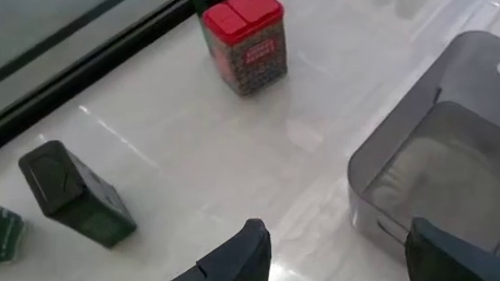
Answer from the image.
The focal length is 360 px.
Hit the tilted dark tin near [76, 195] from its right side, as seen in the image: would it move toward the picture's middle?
no
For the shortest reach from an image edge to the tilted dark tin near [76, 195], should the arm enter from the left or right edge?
left
